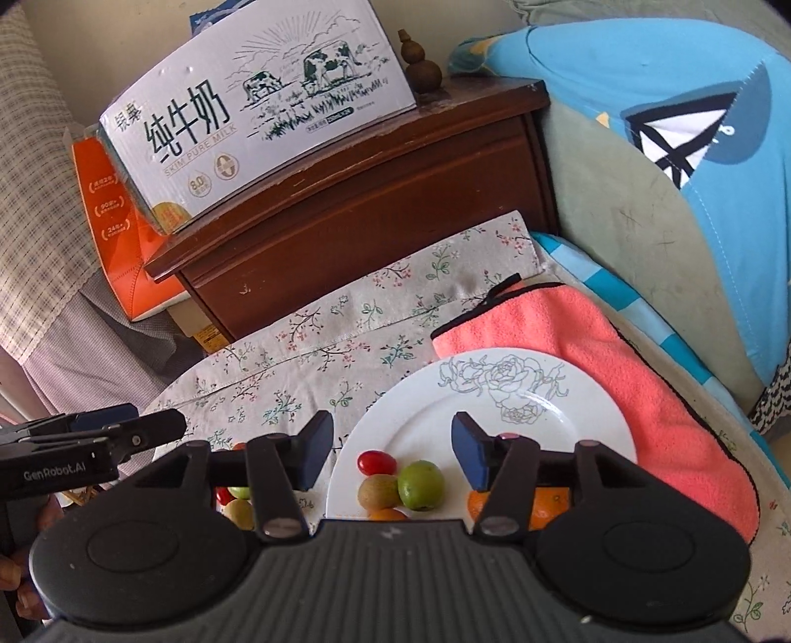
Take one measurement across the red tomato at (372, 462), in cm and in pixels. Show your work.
True size ~ 2.7 cm
Opposite edges: (357, 463), (396, 461)
Size in pixels = sqrt((396 - 357)**2 + (463 - 461)**2) = 39 px
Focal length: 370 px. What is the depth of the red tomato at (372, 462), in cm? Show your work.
Distance from the camera = focal length * true size / size in pixels = 370 * 2.7 / 39 = 25.6 cm
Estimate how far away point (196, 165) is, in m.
0.362
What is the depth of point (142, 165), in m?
0.346
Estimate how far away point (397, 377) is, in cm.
33.0
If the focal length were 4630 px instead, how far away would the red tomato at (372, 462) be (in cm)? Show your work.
Distance from the camera = focal length * true size / size in pixels = 4630 * 2.7 / 39 = 320.5 cm
